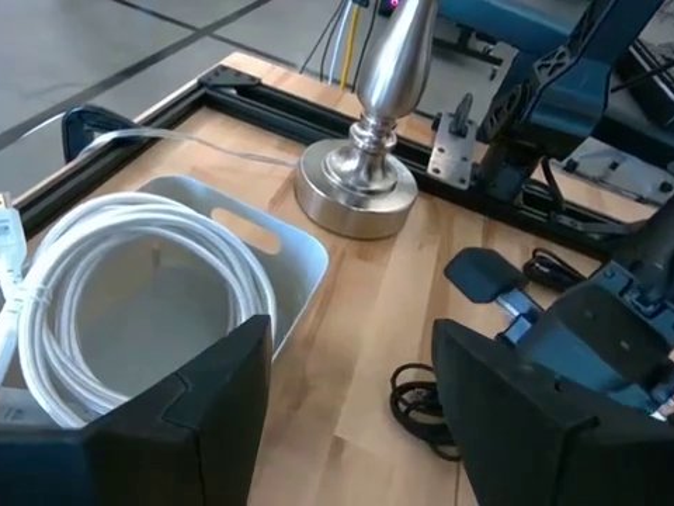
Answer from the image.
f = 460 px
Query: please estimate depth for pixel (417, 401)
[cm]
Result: 32.7 cm
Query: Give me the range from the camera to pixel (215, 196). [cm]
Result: 32.2 cm
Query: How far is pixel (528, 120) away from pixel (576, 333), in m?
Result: 0.285 m
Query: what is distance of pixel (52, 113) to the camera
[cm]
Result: 193.9 cm
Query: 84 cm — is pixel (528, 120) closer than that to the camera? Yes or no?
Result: yes
